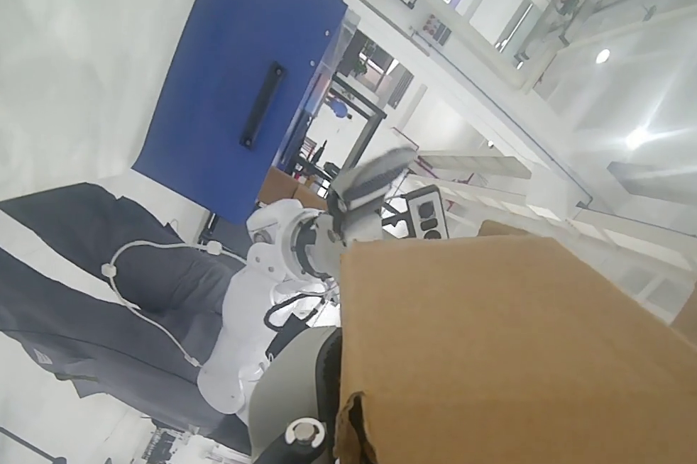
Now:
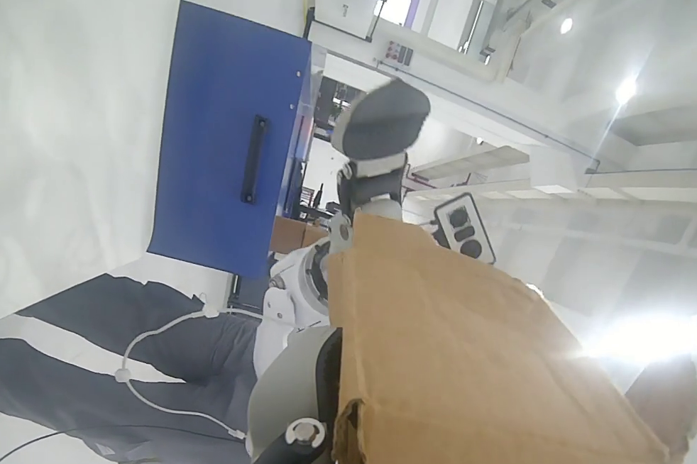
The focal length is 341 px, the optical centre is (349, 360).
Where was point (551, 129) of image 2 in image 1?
[558, 153]
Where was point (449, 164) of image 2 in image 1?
[456, 158]
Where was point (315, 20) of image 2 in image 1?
out of view
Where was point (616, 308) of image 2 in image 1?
hidden
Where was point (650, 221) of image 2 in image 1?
[620, 267]
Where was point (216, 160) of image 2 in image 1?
[223, 95]
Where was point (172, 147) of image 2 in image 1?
[182, 69]
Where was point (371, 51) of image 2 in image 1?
[410, 18]
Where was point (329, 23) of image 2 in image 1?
out of view
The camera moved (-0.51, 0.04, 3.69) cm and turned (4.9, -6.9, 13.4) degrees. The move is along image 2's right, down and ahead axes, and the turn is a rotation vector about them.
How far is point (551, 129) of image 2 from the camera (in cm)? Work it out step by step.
In image 1: (558, 153)
Lens distortion: too large to triangulate
Depth by eye ≈ 542.1 cm
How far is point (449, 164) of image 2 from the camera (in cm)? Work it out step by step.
In image 1: (456, 158)
Lens distortion: small
Corrected for the turn = (456, 158) rotated by (-4.9, 6.9, -13.4) degrees = (449, 166)
Shift in y = 166 − 164 = 2 px, too small to triangulate
Depth by eye ≈ 688.2 cm
